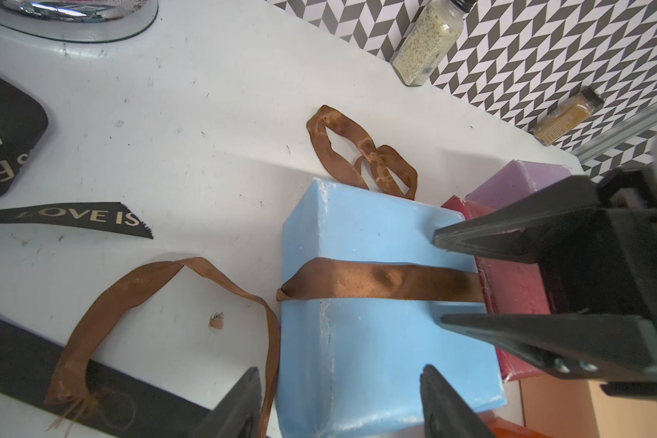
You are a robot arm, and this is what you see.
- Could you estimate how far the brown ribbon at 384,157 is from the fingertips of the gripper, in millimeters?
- about 267 millimeters
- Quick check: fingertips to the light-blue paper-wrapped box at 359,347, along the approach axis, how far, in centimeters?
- about 2.6 centimeters
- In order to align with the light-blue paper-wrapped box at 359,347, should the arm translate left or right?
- right
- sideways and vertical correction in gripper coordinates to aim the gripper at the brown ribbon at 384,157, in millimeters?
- right: 81 millimeters, up: 22 millimeters
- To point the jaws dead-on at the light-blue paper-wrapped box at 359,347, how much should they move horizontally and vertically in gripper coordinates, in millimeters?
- right: 20 millimeters, down: 22 millimeters
